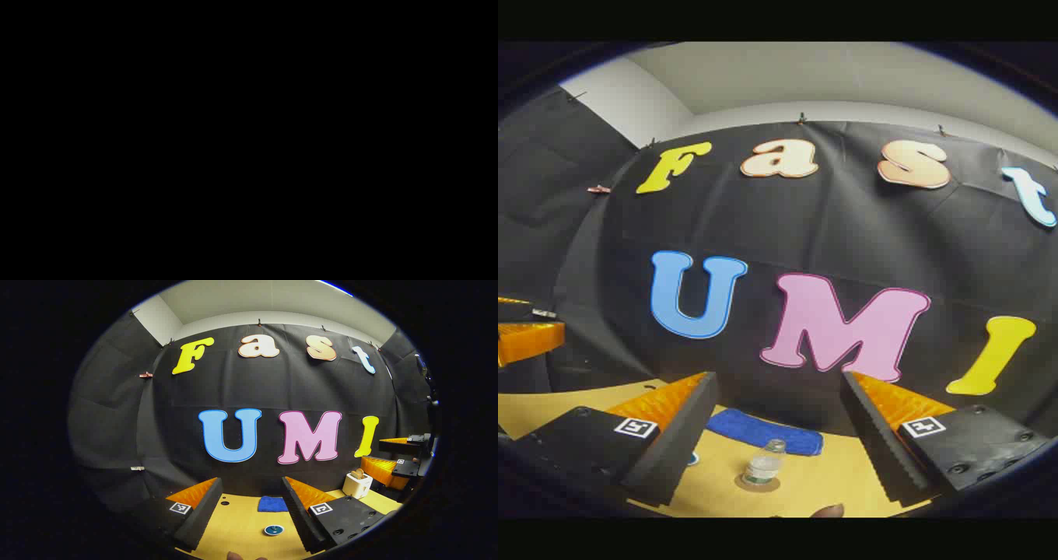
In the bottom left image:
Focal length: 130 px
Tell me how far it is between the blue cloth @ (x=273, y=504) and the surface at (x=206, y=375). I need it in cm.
Around 95.4cm, point to point.
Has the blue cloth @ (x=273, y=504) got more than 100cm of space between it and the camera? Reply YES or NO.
NO.
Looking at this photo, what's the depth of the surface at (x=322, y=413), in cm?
The depth is 56.1cm.
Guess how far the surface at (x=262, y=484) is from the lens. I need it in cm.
64.1cm or so.
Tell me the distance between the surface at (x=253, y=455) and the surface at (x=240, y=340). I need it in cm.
approx 79.6cm
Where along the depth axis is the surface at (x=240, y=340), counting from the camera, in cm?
Approximately 63.8cm.
